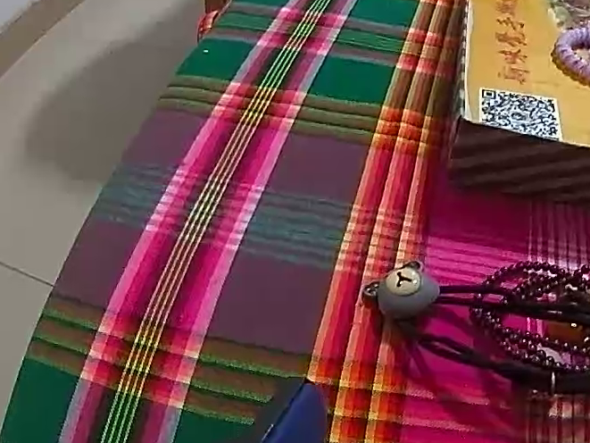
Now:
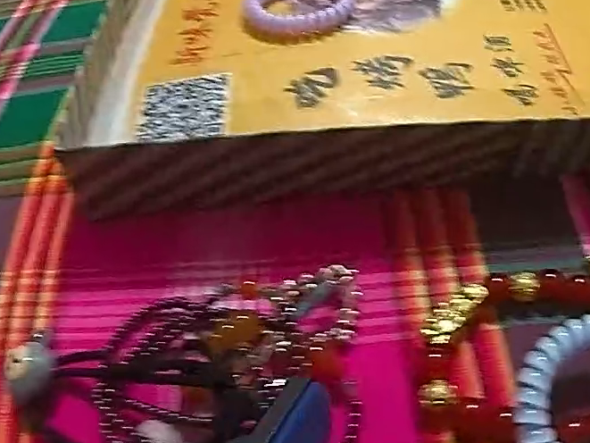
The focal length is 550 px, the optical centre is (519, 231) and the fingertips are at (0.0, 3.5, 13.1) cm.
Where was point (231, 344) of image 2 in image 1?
out of view
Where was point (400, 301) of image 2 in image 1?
out of view
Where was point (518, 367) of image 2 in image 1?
out of view
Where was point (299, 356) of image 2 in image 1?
out of view
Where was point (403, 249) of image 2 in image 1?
out of view
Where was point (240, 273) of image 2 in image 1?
[583, 256]
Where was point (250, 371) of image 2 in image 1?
out of view
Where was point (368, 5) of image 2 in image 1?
out of view
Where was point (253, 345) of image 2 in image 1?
out of view
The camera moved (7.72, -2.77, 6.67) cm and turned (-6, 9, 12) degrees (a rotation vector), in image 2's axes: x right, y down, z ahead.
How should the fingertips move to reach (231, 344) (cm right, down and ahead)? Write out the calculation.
In image 1: out of view, so can't triangulate
Estimated depth ≈ 12.6 cm
Right of the camera ≈ -7.4 cm
Down from the camera ≈ 2.9 cm
Offset = (right, down, depth) - fingertips = (-7.4, 2.9, 12.6) - (0.0, 3.5, 13.1) = (-7.4, -0.6, -0.5) cm
Would the fingertips close on that exact spot? no
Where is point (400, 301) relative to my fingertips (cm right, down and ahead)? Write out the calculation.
In image 1: out of view, so can't triangulate
Estimated depth ≈ 16.2 cm
Right of the camera = (x - centre x) · depth / focal length = (400 - 519) · 16.2 / 550 = -3.5 cm
Down from the camera = (y - centre y) · depth / focal length = (301 - 231) · 16.2 / 550 = 2.1 cm
Offset = (right, down, depth) - fingertips = (-3.5, 2.1, 16.2) - (0.0, 3.5, 13.1) = (-3.5, -1.4, 3.1) cm
Would the fingertips close on that exact spot? no
